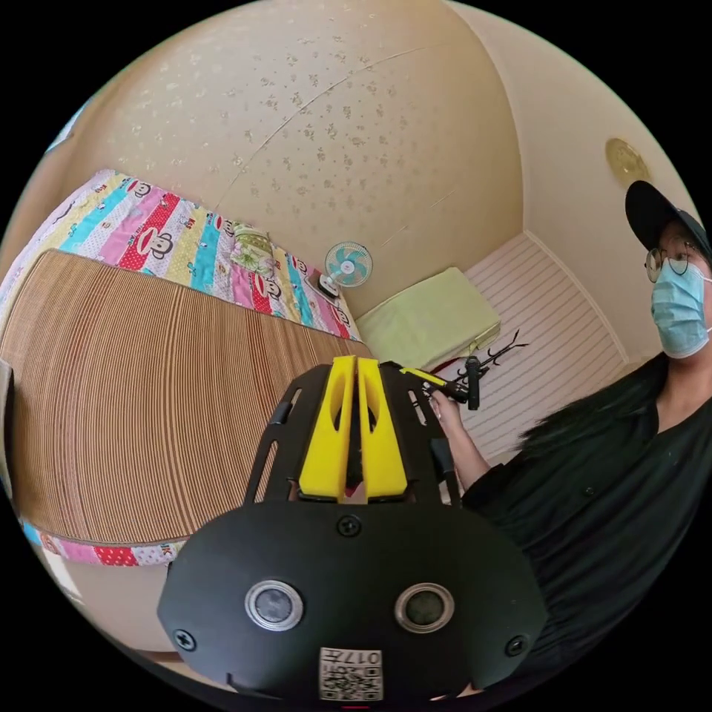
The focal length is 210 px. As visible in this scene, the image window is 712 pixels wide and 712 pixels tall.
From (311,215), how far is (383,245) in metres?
0.839

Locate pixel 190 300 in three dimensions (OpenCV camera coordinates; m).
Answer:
(-0.662, -0.241, 0.632)

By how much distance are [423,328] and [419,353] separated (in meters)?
0.331

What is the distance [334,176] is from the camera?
1.207m

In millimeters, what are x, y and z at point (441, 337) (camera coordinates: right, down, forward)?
(969, -302, 2407)

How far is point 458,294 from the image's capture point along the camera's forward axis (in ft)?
8.153

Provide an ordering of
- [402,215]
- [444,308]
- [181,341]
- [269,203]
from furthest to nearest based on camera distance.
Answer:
[444,308], [402,215], [269,203], [181,341]

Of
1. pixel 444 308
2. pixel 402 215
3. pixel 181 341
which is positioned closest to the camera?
pixel 181 341

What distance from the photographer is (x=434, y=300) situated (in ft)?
8.369

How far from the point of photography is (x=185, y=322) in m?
0.578

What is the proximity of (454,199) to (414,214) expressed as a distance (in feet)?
1.725

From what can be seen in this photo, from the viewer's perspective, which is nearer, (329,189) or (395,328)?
(329,189)

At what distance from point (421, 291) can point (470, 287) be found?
67.4 centimetres

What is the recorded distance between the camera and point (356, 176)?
49.67 inches

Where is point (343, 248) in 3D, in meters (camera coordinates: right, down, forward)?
(-0.141, -0.925, 1.556)

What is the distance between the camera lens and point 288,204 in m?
1.267

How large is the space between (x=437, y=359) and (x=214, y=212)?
8.468 ft

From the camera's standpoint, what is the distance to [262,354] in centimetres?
80.6

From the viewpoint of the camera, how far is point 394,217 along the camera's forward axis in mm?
1721

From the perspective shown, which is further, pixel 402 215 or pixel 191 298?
pixel 402 215

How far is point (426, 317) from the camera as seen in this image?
2.522 metres

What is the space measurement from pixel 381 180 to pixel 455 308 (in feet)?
5.642

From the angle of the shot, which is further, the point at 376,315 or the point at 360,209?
the point at 376,315
